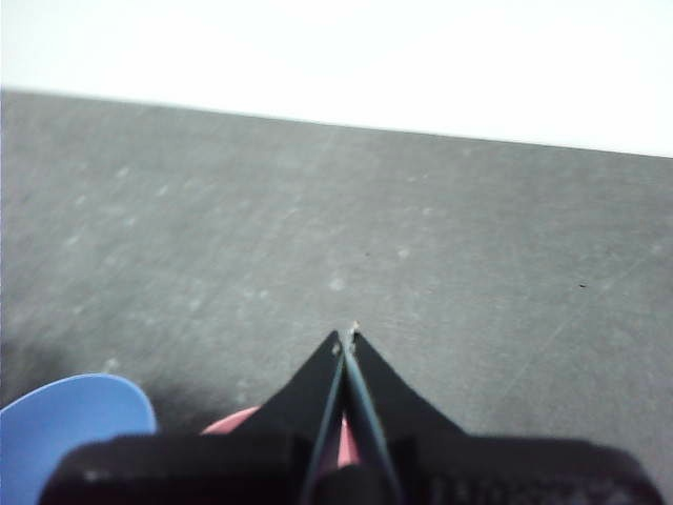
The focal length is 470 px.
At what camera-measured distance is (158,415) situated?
393 millimetres

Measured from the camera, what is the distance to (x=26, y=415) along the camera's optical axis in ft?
1.059

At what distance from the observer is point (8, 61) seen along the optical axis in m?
0.837

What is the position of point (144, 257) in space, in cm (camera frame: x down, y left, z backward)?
(0.7, 22.6, -53.7)

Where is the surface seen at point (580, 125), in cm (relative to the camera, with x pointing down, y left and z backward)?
(-17.9, -33.6, -67.9)

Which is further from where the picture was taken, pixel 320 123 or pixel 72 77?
pixel 72 77

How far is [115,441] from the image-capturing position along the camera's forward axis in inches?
2.23

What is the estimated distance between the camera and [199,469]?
0.052 meters

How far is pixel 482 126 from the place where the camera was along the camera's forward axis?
0.714 metres

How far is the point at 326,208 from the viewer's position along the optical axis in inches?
23.62

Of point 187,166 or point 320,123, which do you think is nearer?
point 187,166

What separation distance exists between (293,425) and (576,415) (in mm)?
377

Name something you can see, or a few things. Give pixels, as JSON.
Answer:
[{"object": "red bowl", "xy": [226, 424]}]

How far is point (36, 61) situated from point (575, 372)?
0.951 meters

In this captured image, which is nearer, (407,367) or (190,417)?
(190,417)

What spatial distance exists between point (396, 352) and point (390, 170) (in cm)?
30.7

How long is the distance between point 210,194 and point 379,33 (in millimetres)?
322

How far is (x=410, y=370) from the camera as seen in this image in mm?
421
